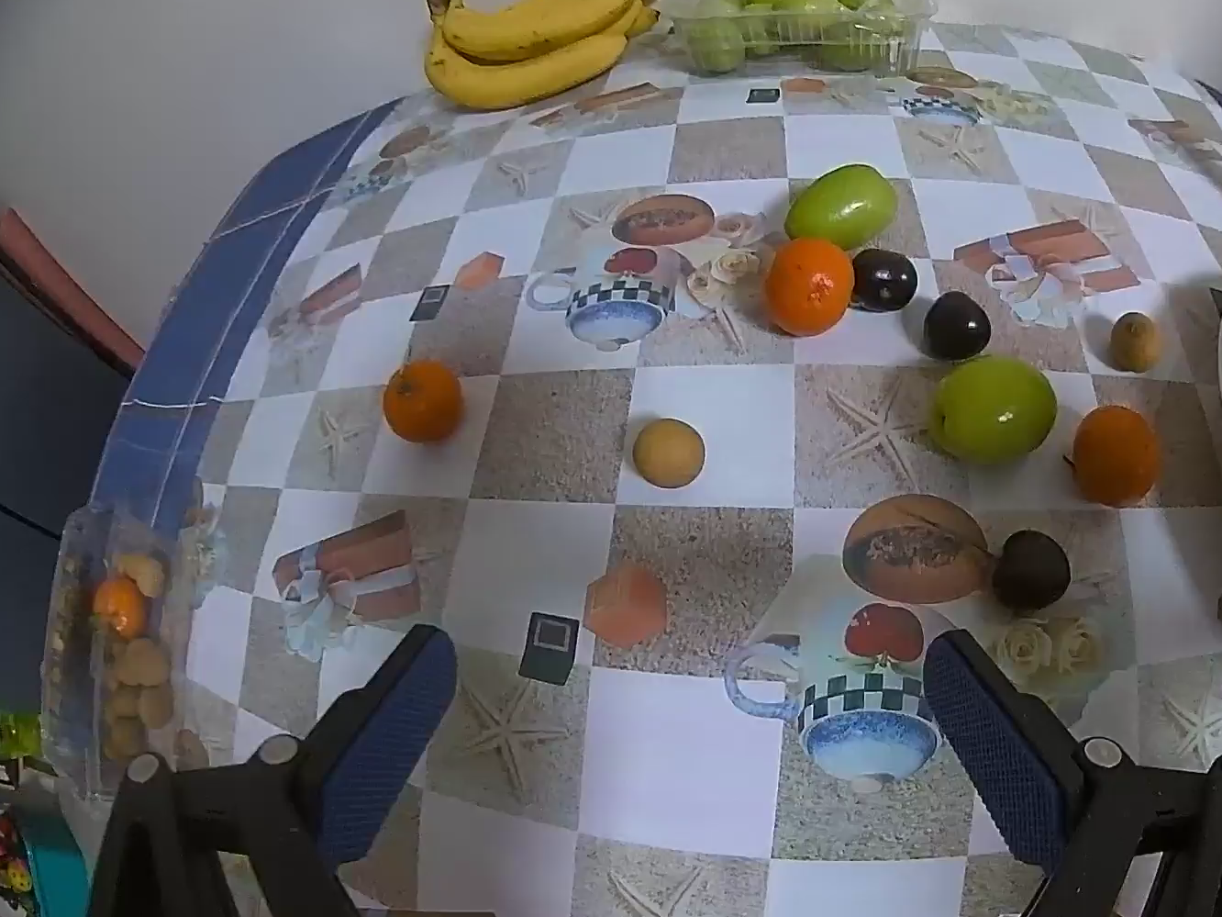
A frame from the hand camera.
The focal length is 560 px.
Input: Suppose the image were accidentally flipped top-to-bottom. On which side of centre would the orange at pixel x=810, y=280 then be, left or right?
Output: right
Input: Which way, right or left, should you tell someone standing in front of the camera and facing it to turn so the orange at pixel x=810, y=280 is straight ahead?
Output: left
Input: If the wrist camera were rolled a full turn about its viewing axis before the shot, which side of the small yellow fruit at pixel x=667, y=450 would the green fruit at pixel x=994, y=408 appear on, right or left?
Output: right
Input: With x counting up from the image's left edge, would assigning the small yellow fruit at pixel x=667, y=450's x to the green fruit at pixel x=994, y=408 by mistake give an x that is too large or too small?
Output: too small
